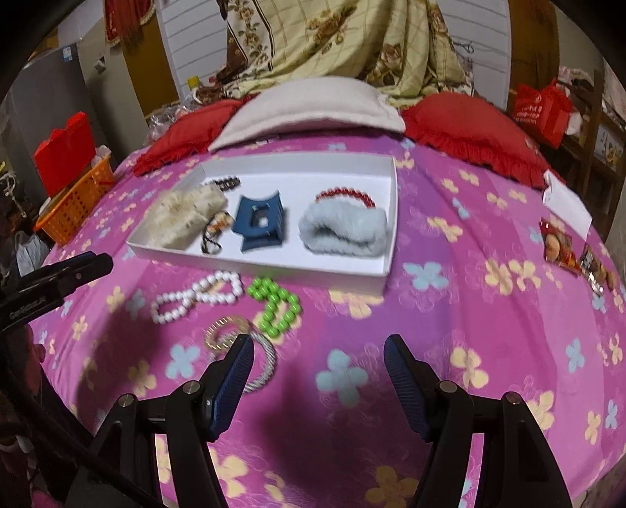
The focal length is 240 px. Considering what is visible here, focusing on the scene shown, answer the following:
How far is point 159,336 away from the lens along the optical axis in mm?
201

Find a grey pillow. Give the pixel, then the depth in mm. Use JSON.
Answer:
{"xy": [313, 104], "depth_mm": 393}

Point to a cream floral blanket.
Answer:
(345, 42)

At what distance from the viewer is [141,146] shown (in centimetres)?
118.3

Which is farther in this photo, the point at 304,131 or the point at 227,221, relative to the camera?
the point at 304,131

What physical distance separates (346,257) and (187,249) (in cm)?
19.2

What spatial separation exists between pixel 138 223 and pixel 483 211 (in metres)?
0.55

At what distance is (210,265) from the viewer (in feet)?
0.76

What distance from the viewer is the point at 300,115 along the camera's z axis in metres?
0.40

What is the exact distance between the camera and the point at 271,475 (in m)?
0.12

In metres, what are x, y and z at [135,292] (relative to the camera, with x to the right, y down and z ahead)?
(-0.227, 0.019, 0.242)

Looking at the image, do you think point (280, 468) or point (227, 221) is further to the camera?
point (227, 221)

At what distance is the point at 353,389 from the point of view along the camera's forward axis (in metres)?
0.16

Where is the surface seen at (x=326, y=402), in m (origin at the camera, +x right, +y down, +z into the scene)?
(0.008, 0.087, 0.153)

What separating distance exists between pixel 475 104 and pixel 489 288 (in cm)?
44.7

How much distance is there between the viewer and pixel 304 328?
0.19 metres

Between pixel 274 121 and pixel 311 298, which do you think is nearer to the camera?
pixel 311 298

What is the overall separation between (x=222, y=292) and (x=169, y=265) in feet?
0.33

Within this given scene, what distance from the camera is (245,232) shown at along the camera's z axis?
0.23 metres
